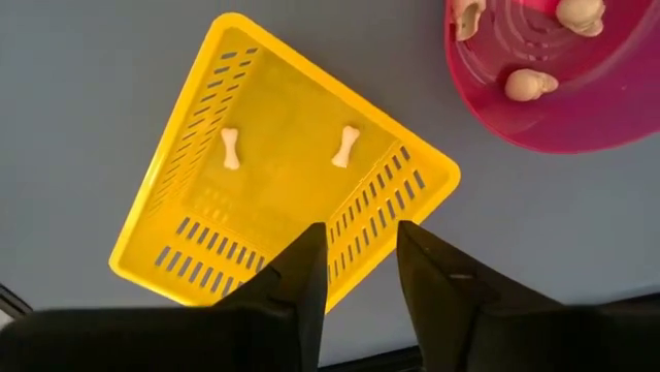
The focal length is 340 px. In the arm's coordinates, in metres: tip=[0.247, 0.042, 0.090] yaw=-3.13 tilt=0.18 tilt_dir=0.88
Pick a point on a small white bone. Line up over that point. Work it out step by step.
Small white bone: pixel (352, 133)
Where the gripper would land: (369, 139)
Error right in the picture ≈ -0.009 m
Error up in the picture ≈ 0.004 m
Picture right, in the arm's axes = (cos(yaw), sin(yaw)) = (cos(-3.13), sin(-3.13)) = (-1.000, -0.012)
Picture up, in the arm's axes = (-sin(yaw), cos(yaw)) = (0.012, -1.000)
Move = error right × picture right + error up × picture up = -0.009 × (-1.000, -0.012) + 0.004 × (0.012, -1.000) = (0.009, -0.004) m
Goal = tip + move = (0.247, 0.042) + (0.009, -0.004) = (0.256, 0.038) m
Length of the move = √(0.009² + (-0.004)²) = 0.010 m
Lined up to begin with (within 0.02 m)? 0.010 < 0.02, so yes
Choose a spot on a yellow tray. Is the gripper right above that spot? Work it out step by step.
Yellow tray: pixel (217, 217)
Where the gripper would land: (369, 139)
Error right in the picture ≈ -0.097 m
Error up in the picture ≈ -0.057 m
Picture right, in the arm's axes = (cos(yaw), sin(yaw)) = (cos(-3.13), sin(-3.13)) = (-1.000, -0.012)
Picture up, in the arm's axes = (-sin(yaw), cos(yaw)) = (0.012, -1.000)
Move = error right × picture right + error up × picture up = -0.097 × (-1.000, -0.012) + (-0.057) × (0.012, -1.000) = (0.096, 0.058) m
Goal = tip + move = (0.247, 0.042) + (0.096, 0.058) = (0.343, 0.100) m
Length of the move = √(0.096² + 0.058²) = 0.112 m
Lined up (within 0.02 m)? 0.112 ≥ 0.02, so no
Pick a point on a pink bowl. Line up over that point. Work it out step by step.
Pink bowl: pixel (599, 114)
Where the gripper would land: (369, 139)
Error right in the picture ≈ 0.104 m
Error up in the picture ≈ 0.023 m
Picture right, in the arm's axes = (cos(yaw), sin(yaw)) = (cos(-3.13), sin(-3.13)) = (-1.000, -0.012)
Picture up, in the arm's axes = (-sin(yaw), cos(yaw)) = (0.012, -1.000)
Move = error right × picture right + error up × picture up = 0.104 × (-1.000, -0.012) + 0.023 × (0.012, -1.000) = (-0.104, -0.024) m
Goal = tip + move = (0.247, 0.042) + (-0.104, -0.024) = (0.143, 0.018) m
Length of the move = √((-0.104)² + (-0.024)²) = 0.107 m
Lined up to begin with (within 0.02 m)? 0.107 ≥ 0.02, so no
